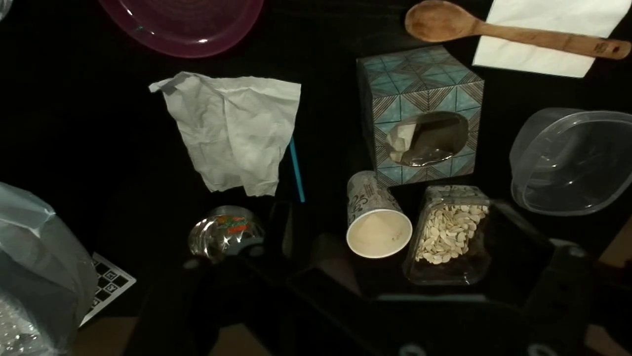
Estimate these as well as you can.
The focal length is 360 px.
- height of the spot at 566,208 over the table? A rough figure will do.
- 7cm
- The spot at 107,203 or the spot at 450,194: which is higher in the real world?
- the spot at 450,194
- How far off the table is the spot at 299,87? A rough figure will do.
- 2cm
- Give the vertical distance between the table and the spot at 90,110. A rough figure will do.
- 0cm
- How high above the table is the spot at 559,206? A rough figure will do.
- 7cm
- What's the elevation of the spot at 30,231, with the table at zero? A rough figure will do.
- 23cm
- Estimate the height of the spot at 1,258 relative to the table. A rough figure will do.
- 25cm
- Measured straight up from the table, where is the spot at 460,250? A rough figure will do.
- 3cm
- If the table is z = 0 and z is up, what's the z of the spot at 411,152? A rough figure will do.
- 11cm
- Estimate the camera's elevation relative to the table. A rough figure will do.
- 46cm
